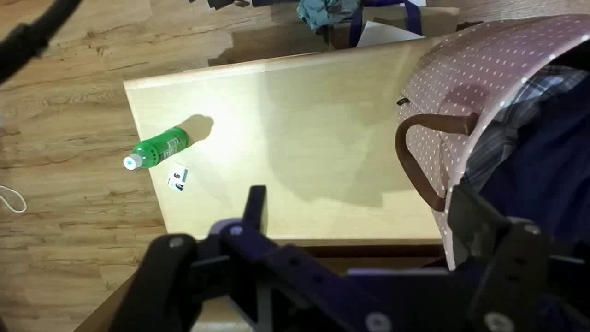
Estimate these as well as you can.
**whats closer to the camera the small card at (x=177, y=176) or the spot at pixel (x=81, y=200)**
the small card at (x=177, y=176)

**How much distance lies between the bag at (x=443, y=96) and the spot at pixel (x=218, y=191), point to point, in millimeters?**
690 millimeters

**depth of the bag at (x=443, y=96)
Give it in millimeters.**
484 millimeters

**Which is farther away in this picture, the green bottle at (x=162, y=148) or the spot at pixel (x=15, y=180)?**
the spot at pixel (x=15, y=180)

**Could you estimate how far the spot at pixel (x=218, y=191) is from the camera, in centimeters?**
98.8 centimeters

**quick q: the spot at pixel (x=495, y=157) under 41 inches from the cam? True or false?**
true

